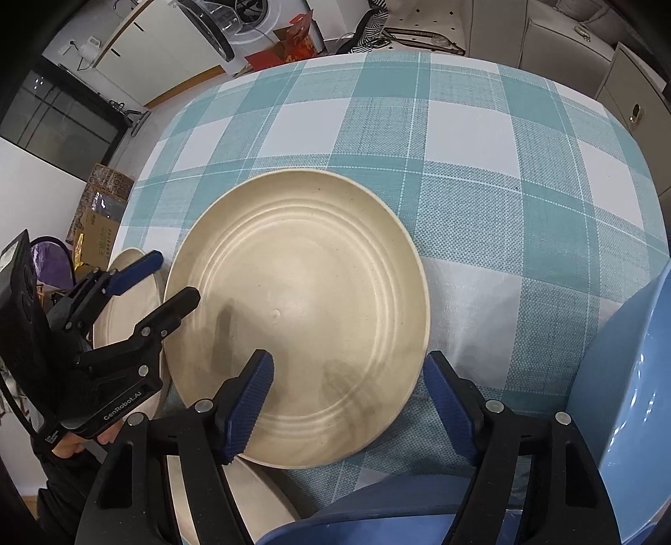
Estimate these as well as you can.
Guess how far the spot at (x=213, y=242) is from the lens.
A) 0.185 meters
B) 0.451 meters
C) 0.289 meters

A)

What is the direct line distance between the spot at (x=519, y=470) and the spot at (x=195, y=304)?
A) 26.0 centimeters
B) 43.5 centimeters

A)

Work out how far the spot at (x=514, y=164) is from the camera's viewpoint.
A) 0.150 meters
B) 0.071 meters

A)

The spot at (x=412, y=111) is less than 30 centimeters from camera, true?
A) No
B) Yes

B)

